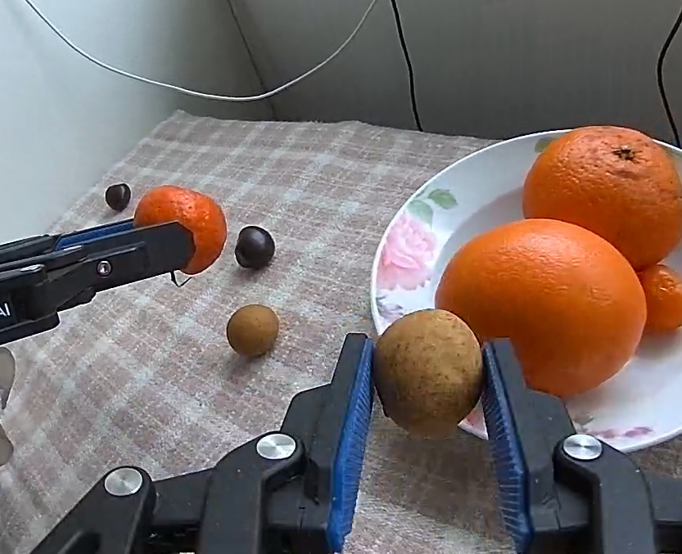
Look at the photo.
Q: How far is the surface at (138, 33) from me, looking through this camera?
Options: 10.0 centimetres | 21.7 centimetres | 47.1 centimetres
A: 47.1 centimetres
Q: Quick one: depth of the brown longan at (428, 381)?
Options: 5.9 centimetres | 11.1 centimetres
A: 11.1 centimetres
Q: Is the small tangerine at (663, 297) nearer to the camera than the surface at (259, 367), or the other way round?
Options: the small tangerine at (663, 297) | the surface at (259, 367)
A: the small tangerine at (663, 297)
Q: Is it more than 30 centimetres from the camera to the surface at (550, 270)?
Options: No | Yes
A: No
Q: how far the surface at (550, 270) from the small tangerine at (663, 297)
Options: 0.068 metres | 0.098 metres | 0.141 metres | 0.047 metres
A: 0.068 metres
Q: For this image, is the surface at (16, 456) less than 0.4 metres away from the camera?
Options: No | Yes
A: Yes
